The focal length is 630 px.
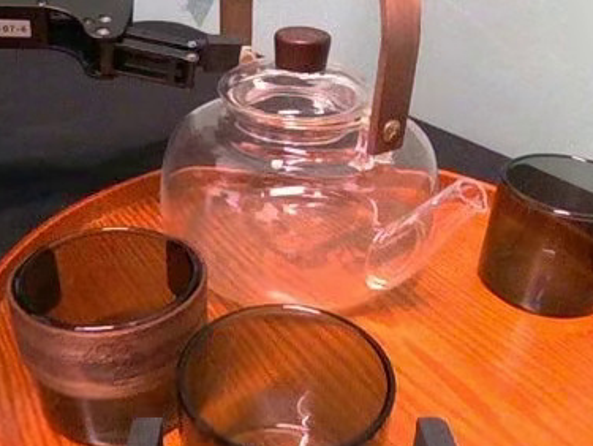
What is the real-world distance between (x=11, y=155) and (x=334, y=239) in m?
0.31

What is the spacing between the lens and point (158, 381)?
0.712 ft

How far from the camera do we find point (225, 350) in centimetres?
21.3

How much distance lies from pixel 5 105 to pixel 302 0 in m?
0.31

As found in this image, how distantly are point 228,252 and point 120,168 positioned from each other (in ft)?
0.68

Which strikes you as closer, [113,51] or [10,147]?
[113,51]

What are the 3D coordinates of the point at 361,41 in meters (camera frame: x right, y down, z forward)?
(0.061, -0.173, 0.607)

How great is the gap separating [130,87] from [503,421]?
19.40 inches

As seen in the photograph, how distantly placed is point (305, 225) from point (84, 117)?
34.3 cm

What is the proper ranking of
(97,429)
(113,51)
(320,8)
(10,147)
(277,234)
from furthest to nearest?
1. (320,8)
2. (10,147)
3. (113,51)
4. (277,234)
5. (97,429)

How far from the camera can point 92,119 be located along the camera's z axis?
54.4cm

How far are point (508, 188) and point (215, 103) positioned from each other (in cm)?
15.1

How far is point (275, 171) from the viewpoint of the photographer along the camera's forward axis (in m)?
0.28

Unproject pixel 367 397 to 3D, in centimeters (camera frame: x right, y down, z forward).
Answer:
(2.3, 5.6, 19.9)

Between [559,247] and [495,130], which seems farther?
[495,130]

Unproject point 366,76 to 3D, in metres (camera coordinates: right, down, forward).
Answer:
(0.067, -0.142, 0.615)

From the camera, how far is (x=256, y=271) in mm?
284

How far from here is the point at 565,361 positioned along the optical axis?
288mm

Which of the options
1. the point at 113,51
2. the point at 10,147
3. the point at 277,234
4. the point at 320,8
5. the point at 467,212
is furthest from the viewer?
the point at 320,8

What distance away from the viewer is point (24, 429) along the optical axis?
23.5cm

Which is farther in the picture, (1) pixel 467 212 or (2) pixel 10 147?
(2) pixel 10 147

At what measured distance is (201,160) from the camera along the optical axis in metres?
0.29

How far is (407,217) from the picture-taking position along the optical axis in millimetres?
275
